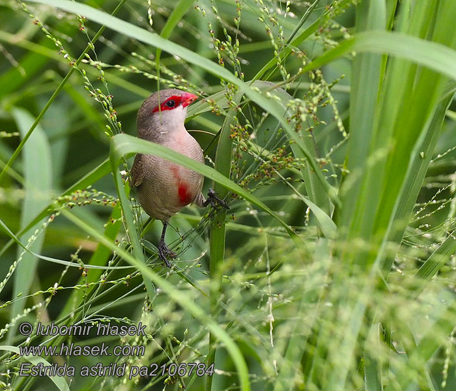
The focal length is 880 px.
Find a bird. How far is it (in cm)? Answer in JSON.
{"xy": [162, 172], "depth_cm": 34.5}
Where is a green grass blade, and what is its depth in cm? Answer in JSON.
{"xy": [31, 204], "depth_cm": 36.5}
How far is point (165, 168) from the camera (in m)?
0.345
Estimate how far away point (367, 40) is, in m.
0.231
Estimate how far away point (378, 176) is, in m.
0.244
